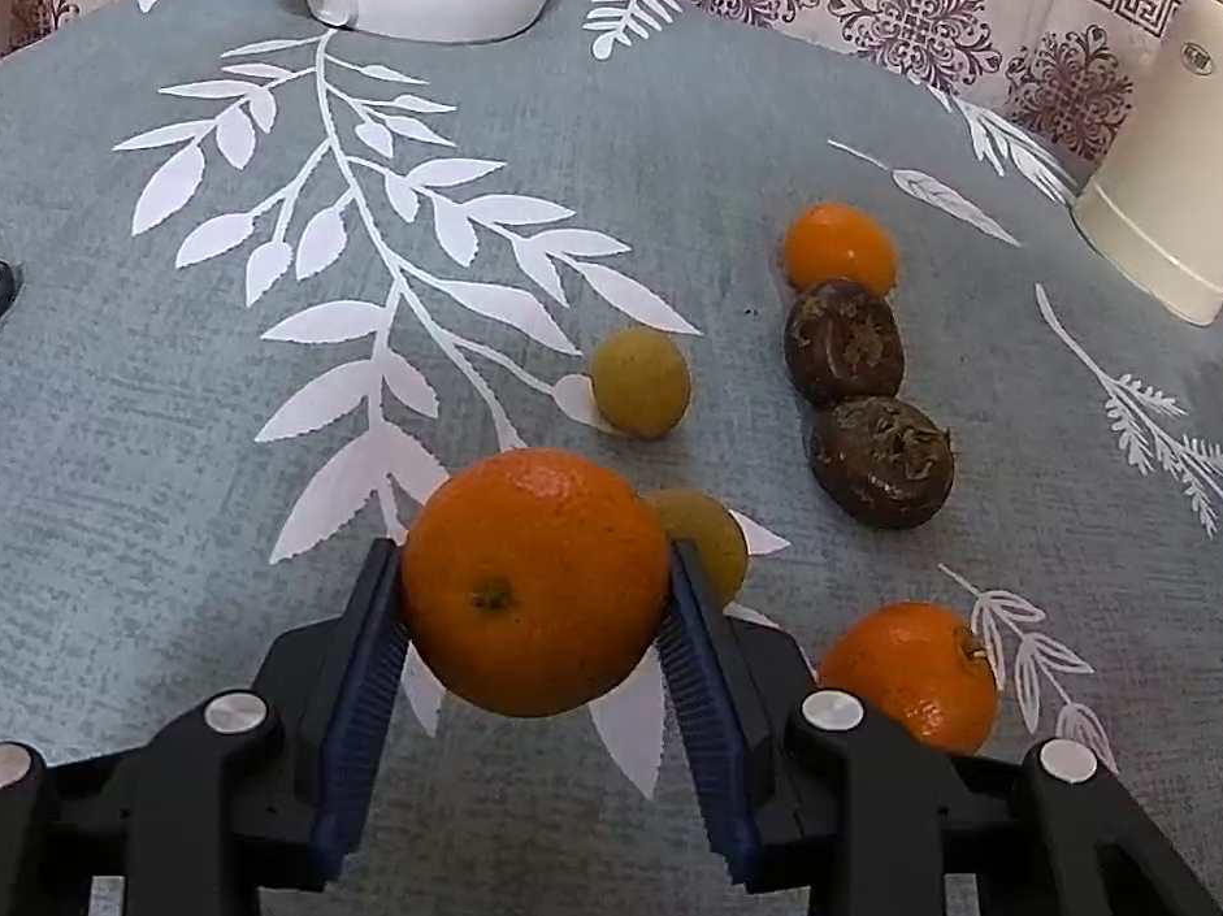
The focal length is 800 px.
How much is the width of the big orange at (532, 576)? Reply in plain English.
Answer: roughly 37 mm
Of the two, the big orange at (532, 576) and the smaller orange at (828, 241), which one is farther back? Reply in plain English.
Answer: The smaller orange is farther.
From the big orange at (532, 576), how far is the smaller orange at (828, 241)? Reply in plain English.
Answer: Close to 201 mm.
